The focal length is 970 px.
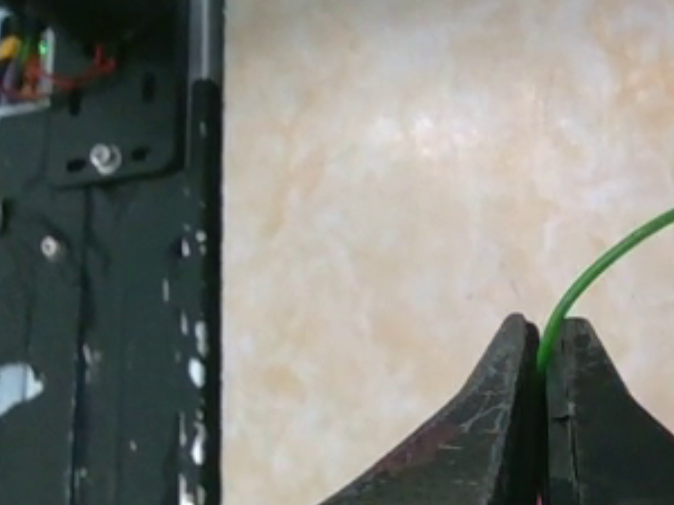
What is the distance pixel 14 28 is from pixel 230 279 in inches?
7.82

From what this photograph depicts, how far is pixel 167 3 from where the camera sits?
20.45 inches

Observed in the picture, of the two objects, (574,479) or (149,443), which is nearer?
(574,479)

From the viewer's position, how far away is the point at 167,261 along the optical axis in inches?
19.38

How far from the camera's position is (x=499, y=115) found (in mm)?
442

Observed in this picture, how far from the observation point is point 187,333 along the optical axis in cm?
47.9

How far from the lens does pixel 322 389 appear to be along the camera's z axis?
17.56 inches

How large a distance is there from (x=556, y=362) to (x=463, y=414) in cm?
2.1

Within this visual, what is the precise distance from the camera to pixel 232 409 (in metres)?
0.461

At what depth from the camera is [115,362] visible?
19.20 inches

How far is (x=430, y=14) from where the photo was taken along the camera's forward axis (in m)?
0.470

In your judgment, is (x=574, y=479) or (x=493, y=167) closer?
(x=574, y=479)

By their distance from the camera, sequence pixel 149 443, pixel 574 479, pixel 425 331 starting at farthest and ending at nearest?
pixel 149 443 → pixel 425 331 → pixel 574 479

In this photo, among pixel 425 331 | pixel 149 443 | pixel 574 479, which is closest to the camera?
pixel 574 479

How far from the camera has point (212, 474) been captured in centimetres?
45.7

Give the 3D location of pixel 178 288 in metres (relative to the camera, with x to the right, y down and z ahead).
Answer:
(-0.070, 0.016, 0.486)

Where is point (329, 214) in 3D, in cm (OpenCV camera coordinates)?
(-0.2, -1.8, 46.6)

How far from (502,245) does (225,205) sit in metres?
0.139

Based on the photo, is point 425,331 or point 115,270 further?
point 115,270

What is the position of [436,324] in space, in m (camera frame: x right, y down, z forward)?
(0.045, 0.031, 0.431)

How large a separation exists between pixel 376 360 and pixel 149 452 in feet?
0.365

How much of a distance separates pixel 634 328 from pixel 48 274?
0.282 m

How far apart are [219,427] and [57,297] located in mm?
105
